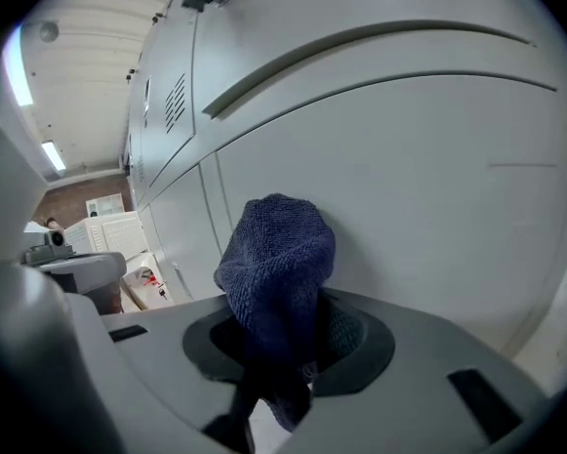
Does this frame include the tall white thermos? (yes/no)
No
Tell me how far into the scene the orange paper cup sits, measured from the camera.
Not visible
How far back from the lens is the spot at (374, 278)?
3.0 in
cloth visible? (yes/no)
Yes
Is the spot at (333, 207) at less than 2 in from the camera? (yes/no)
No
